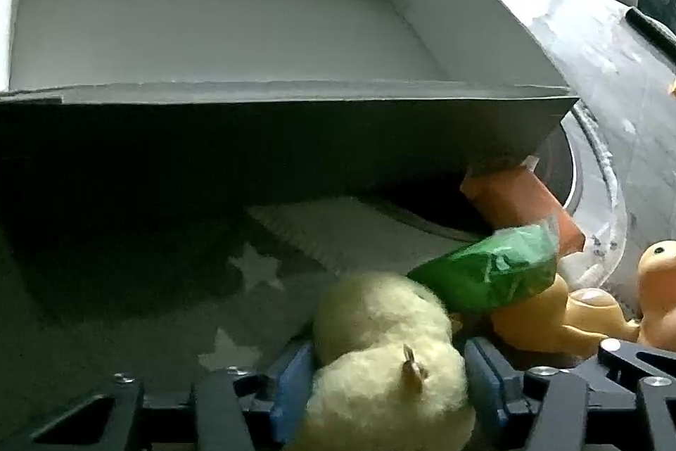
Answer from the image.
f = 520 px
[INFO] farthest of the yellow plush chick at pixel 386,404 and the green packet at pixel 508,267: the green packet
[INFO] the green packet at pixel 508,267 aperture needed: 2.4 centimetres
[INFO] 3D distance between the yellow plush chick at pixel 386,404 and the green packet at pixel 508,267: 6.7 centimetres
